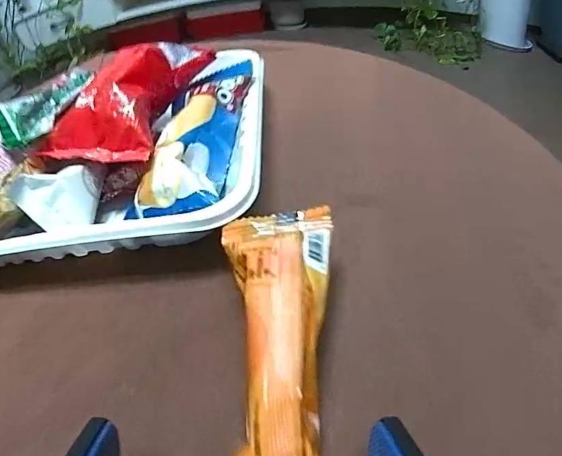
Give a pixel on the white plastic tray, and its distance along the optical axis in millimetres.
x=76, y=243, 172 mm

Given the spot at x=186, y=190 and the spot at x=166, y=24, return the one farther from the camera.
spot at x=166, y=24

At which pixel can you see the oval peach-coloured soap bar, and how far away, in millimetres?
Oval peach-coloured soap bar not found.

How far into the scene is the long orange snack bar, counting from the camera? Report lengths in millimetres. Leave out the unit.
114

